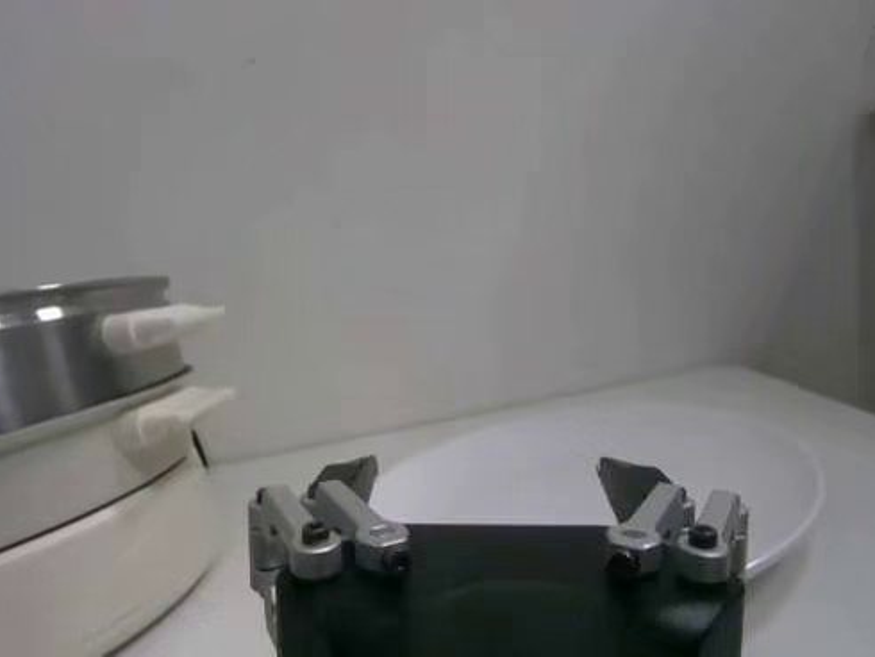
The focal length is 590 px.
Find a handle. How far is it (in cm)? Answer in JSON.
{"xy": [140, 329], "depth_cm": 35.6}
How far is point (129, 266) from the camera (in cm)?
69.8
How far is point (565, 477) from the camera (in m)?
0.493
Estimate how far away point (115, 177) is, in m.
0.676
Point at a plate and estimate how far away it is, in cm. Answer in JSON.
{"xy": [509, 474], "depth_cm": 51.2}
